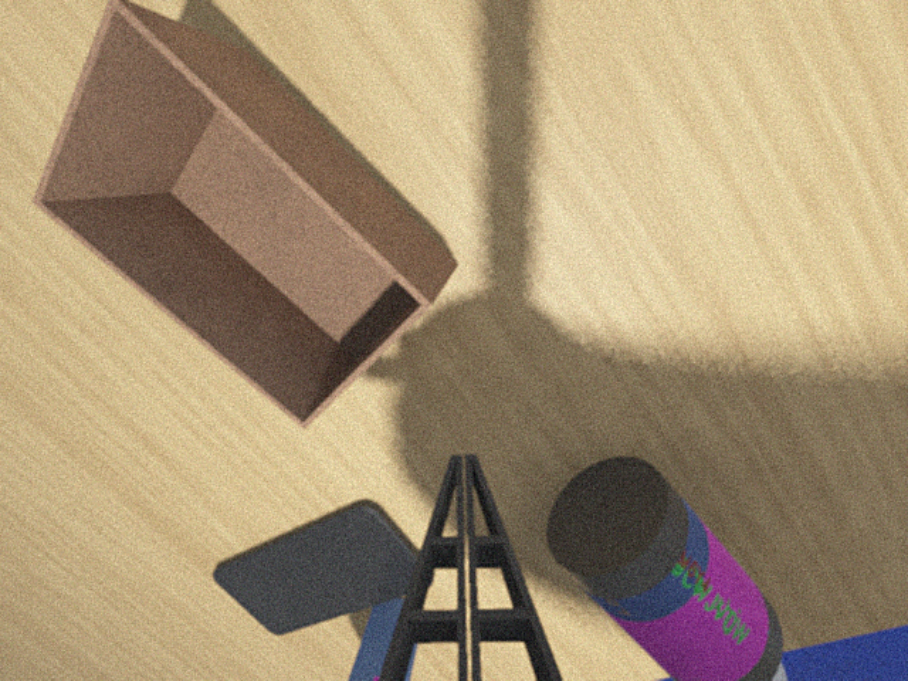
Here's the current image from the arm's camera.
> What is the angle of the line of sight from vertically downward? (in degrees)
25°.
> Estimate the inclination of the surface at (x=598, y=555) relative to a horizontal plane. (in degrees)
90°.
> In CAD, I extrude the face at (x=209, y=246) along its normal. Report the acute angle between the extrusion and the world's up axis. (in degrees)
90°.
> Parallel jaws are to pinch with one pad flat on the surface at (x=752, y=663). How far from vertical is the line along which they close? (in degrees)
29°.
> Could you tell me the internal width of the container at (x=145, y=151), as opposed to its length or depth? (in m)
0.07 m.
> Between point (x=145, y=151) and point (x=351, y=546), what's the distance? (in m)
0.23 m.
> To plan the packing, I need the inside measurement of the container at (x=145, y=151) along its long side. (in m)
0.11 m.
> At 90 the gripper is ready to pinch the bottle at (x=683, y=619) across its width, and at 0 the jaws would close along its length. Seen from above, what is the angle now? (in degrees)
50°.
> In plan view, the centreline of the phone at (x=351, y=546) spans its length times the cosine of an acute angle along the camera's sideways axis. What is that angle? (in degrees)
34°.
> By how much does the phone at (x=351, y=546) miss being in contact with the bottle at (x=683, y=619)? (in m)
0.09 m.
